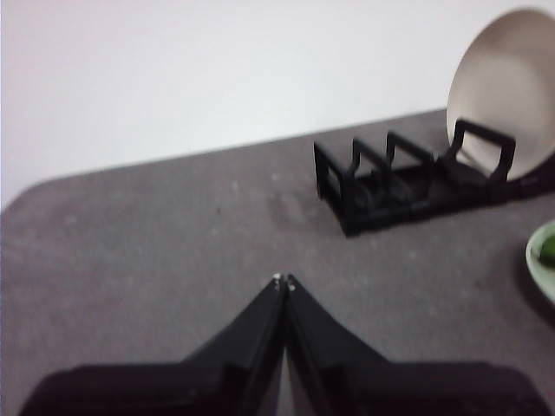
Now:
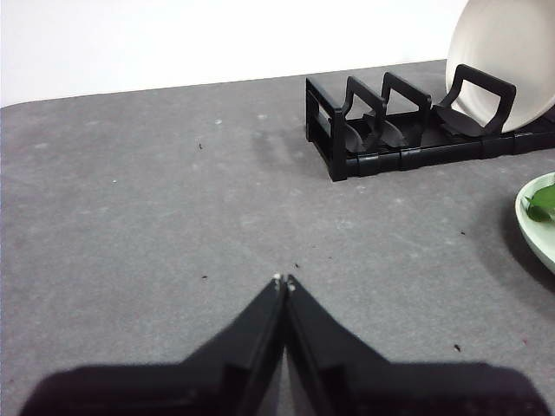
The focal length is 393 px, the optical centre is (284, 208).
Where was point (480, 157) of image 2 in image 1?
[489, 205]
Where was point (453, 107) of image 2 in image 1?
[457, 157]
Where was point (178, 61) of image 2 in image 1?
[194, 130]
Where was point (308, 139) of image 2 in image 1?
[320, 198]
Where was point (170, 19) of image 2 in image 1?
[186, 95]
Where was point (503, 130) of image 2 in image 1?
[508, 179]
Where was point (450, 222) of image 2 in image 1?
[464, 274]
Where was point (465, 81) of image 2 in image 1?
[466, 132]
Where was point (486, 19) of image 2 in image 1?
[479, 75]
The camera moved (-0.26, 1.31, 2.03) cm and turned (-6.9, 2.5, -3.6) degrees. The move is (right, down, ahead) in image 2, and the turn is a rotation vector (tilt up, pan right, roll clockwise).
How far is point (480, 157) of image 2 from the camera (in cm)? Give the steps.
Match in image 1: (489, 205)
Lens distortion: small
Without the rotation = (489, 205) rotated by (6.9, -2.5, 3.6) degrees = (470, 170)
Disparity in y = 170 - 157 = 13 px
Pixels from centre = 170 - 208 = -38 px
Depth = (focal length * move down - pixels from centre * move ahead) / disparity = (393 * 1.31 - (-38) * 2.03) / 13 = (514.83 - (-77.14)) / 13 = 591.97 / 13 = 45.5 cm
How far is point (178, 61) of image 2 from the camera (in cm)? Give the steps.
Match in image 1: (194, 130)
Lens distortion: small
Without the rotation = (194, 130) rotated by (6.9, -2.5, 3.6) degrees = (179, 72)
Disparity in y = 72 - 61 = 11 px
Pixels from centre = 72 - 208 = -136 px
Depth = (focal length * move down - pixels from centre * move ahead) / disparity = (393 * 1.31 - (-136) * 2.03) / 11 = (514.83 - (-276.08)) / 11 = 790.91 / 11 = 71.9 cm
